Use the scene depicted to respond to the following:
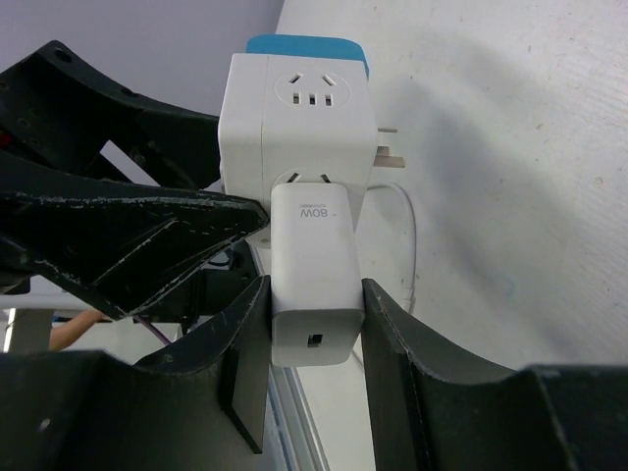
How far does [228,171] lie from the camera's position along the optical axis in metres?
0.149

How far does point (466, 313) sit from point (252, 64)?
0.548 ft

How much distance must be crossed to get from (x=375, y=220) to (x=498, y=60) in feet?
0.441

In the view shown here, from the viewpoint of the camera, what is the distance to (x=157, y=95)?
0.610 meters

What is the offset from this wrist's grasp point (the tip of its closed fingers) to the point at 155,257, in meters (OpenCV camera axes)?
(-0.070, -0.011, 0.016)

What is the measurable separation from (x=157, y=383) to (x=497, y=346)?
0.189 meters

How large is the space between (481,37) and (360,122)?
0.136 meters

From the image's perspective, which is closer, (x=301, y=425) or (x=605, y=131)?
(x=605, y=131)

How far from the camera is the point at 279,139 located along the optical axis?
0.141 m

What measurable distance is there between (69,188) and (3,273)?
8.7 cm

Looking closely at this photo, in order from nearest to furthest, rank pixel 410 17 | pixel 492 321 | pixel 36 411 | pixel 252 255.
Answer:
pixel 36 411 < pixel 492 321 < pixel 410 17 < pixel 252 255

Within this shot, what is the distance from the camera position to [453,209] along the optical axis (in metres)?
0.230

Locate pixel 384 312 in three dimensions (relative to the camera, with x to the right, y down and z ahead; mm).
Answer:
(17, 19, 106)

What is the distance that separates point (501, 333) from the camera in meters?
0.193

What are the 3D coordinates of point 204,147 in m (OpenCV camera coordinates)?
(-0.065, -0.052, 0.212)

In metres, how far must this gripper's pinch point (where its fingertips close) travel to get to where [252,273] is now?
0.380

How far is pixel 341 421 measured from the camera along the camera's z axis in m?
0.310

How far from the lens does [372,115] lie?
14.8cm

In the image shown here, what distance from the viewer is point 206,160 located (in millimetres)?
218

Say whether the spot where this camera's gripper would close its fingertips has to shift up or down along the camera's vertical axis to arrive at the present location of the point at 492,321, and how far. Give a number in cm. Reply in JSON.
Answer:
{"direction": "down", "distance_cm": 2.3}

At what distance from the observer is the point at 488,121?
0.705 feet

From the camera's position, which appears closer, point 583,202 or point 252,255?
point 583,202

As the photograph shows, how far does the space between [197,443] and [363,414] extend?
25.0 cm

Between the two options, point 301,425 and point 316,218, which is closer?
point 316,218

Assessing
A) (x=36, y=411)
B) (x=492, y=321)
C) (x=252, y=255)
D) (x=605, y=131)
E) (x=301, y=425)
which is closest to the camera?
(x=36, y=411)

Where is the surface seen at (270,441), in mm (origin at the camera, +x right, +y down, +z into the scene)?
(-56, 216, 415)

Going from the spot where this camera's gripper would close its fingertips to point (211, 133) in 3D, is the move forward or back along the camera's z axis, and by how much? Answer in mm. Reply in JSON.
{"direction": "forward", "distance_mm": 58}
